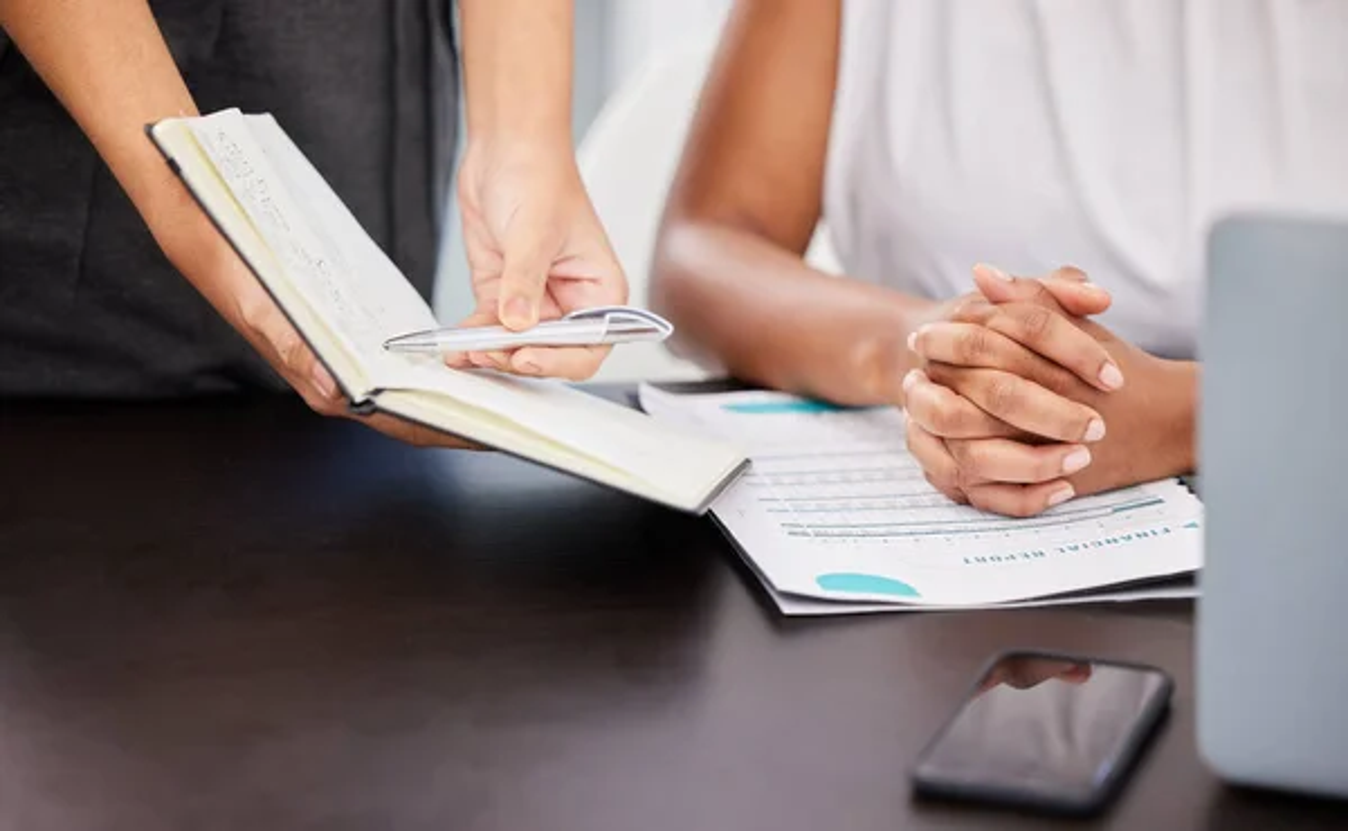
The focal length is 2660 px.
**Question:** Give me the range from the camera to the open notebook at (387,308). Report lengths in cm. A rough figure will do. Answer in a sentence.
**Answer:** The estimated depth of the open notebook at (387,308) from the camera is 121 centimetres.

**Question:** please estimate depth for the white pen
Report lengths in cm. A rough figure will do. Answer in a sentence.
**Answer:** The white pen lies at roughly 118 centimetres from the camera.

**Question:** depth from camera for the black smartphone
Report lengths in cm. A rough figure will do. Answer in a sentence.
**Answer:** Judging by eye, the black smartphone is 93 centimetres from the camera.

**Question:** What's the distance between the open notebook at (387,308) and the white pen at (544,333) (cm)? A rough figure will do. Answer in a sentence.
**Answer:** The direct distance between the open notebook at (387,308) and the white pen at (544,333) works out to 8 centimetres.

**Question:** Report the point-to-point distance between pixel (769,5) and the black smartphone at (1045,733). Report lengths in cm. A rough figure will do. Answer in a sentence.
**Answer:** Between pixel (769,5) and the black smartphone at (1045,733), the distance is 84 centimetres.

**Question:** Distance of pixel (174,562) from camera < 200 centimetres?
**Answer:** Yes.

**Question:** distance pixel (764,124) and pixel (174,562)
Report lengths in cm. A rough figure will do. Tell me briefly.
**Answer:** Pixel (764,124) and pixel (174,562) are 68 centimetres apart.

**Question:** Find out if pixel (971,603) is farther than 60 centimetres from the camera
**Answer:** Yes.

